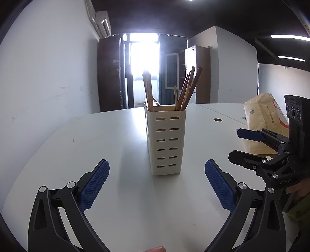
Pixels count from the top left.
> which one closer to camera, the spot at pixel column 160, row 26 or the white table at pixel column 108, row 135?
white table at pixel column 108, row 135
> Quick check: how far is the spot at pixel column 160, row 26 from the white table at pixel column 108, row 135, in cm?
307.7
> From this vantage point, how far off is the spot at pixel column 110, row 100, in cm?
208.5
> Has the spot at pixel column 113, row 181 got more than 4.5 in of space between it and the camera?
Yes
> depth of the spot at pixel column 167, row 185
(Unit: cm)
21.6
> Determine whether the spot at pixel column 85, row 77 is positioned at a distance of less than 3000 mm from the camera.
Yes
